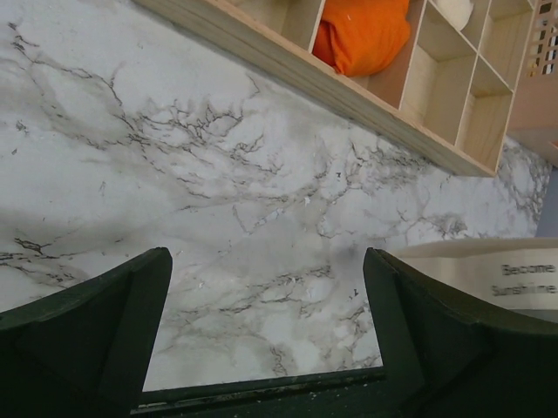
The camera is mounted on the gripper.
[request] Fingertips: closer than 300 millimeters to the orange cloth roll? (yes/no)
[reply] Yes.
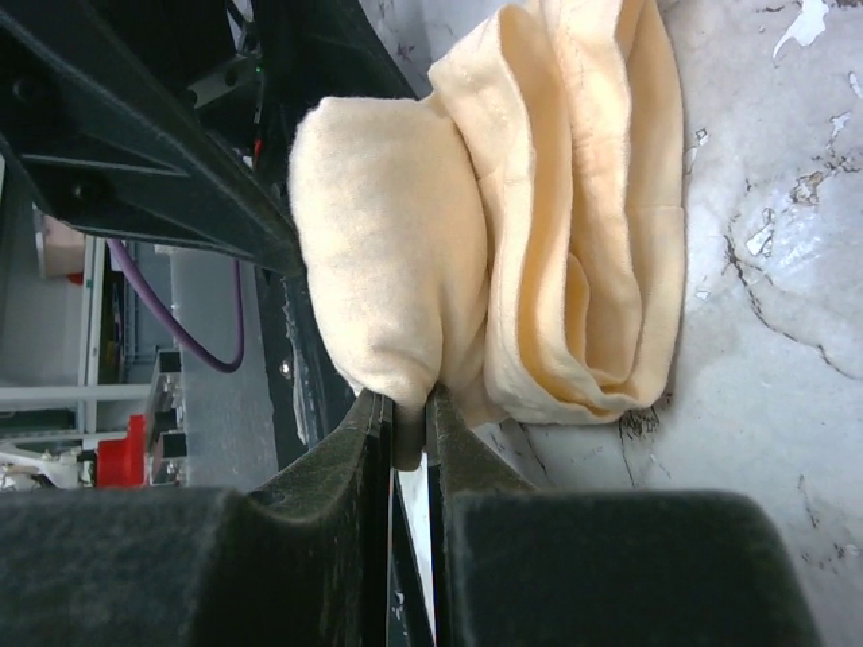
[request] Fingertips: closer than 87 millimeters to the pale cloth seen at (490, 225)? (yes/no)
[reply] Yes.
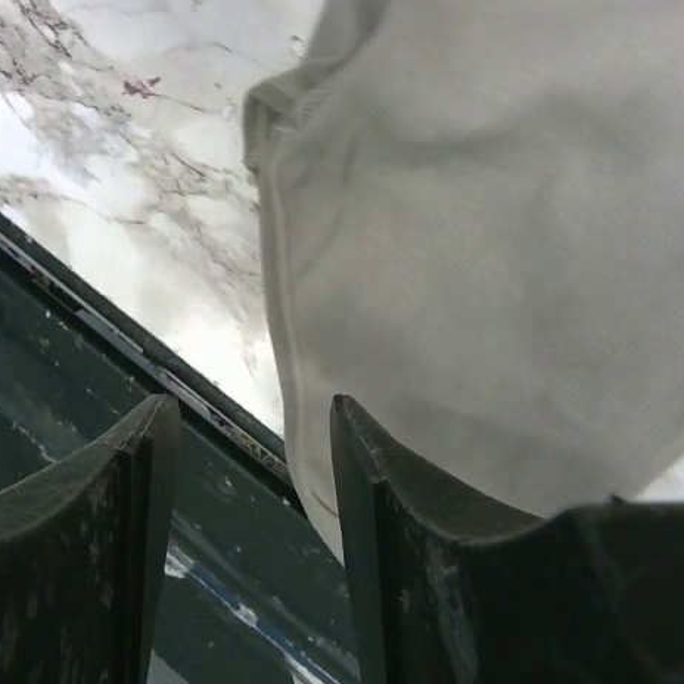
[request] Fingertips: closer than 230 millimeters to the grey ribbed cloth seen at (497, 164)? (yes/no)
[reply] Yes.
